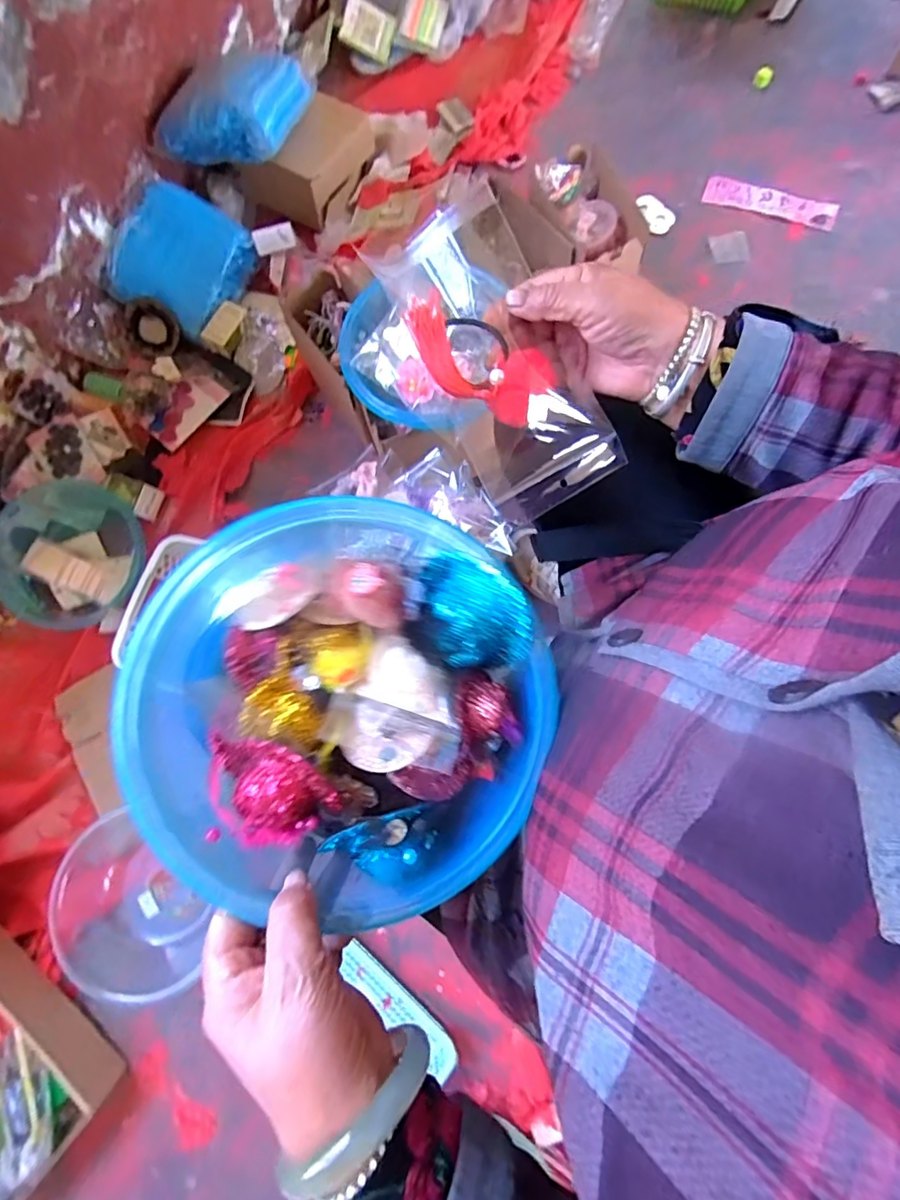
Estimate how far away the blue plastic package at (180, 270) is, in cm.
93.9
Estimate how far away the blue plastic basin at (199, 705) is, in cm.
29.4
